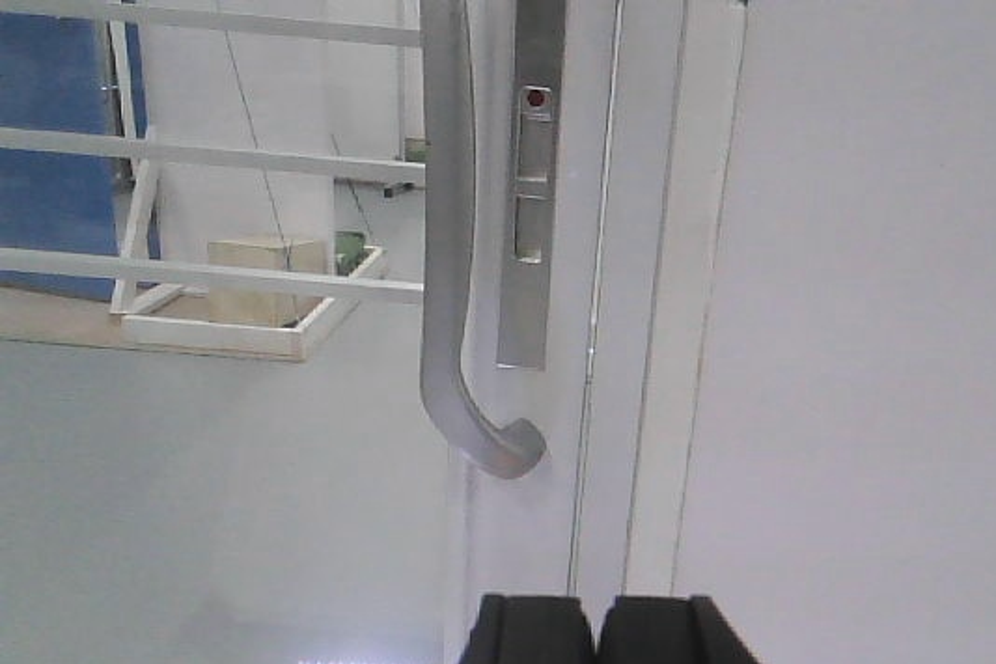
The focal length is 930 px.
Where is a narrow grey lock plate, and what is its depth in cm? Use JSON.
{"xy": [541, 27], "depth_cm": 46.6}
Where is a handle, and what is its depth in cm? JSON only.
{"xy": [508, 452], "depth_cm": 51.7}
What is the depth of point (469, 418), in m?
0.488
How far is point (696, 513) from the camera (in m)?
0.579
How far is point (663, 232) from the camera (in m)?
0.509
